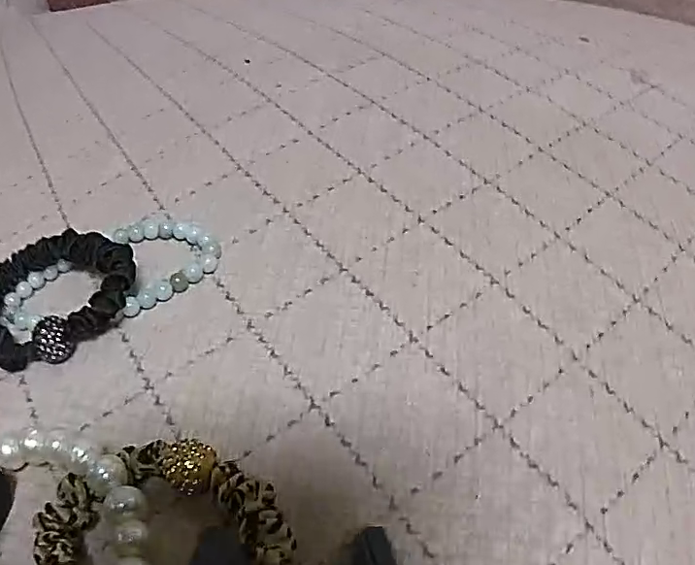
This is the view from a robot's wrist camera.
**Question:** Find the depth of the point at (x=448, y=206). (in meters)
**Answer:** About 0.201 metres

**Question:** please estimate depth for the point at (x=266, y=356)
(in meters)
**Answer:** About 0.158 metres

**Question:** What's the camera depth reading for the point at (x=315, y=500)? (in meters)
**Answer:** About 0.127 metres

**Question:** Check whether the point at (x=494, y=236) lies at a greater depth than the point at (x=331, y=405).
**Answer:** Yes

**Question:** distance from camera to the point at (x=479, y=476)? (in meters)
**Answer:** About 0.130 metres

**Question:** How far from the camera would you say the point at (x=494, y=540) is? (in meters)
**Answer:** About 0.118 metres

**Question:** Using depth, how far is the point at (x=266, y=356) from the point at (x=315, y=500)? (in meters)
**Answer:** About 0.045 metres

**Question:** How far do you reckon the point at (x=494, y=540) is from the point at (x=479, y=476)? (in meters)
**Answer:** About 0.016 metres

